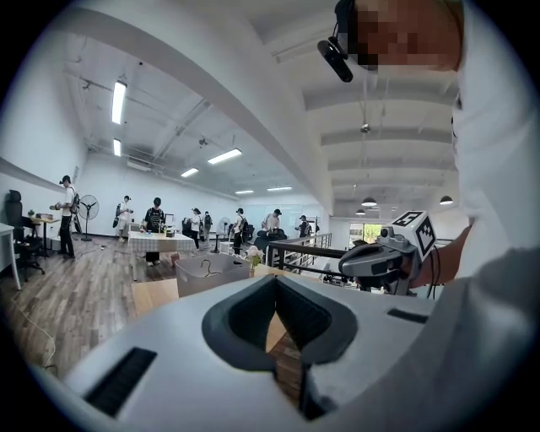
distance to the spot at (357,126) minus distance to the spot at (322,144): -0.79 m.
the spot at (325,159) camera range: 4.33 m.
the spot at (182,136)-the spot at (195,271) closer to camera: The spot at (195,271).
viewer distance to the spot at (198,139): 3.37 m.
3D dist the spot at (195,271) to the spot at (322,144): 4.05 m.
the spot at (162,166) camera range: 4.01 m.
